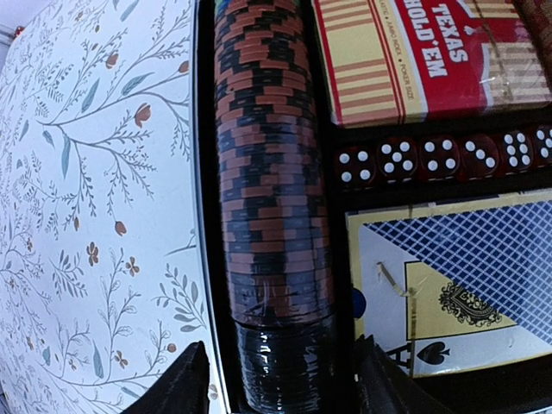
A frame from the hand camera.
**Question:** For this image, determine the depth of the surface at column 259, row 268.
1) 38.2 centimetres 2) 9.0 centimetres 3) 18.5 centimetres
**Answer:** 2

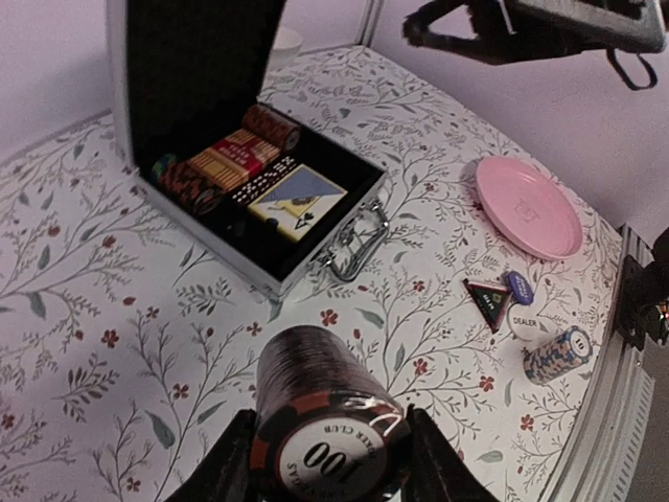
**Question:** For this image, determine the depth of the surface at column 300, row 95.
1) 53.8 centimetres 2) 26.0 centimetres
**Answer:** 1

